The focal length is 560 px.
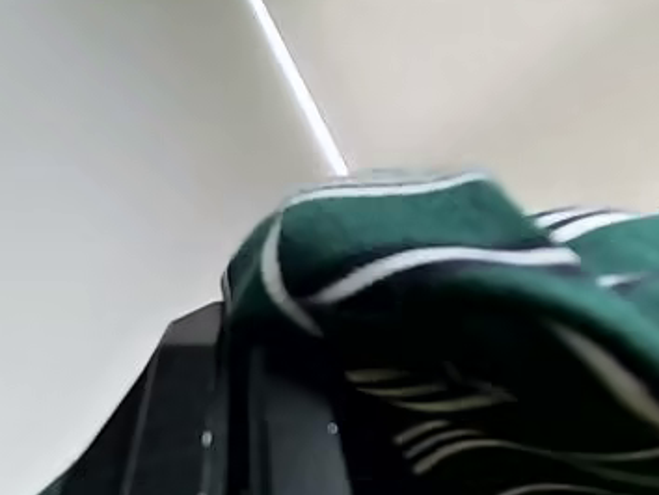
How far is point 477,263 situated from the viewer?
7.0cm

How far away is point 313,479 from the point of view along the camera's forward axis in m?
0.058

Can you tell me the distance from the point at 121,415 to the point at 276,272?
25 mm

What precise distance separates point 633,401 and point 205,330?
2.02 inches

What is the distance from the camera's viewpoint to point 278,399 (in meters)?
0.064

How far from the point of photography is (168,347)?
7.1 centimetres

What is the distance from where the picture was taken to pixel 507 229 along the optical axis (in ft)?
0.256

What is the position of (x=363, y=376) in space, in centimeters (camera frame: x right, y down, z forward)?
(0.4, 1.7, 7.5)

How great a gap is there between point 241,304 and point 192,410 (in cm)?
1.6

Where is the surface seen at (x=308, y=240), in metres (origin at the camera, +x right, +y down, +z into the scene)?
(-0.003, -0.001, 0.071)

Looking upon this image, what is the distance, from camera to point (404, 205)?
0.254 ft

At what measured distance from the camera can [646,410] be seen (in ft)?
0.233

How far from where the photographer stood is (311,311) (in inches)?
2.79

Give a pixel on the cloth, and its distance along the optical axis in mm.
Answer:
(408, 259), 69 mm
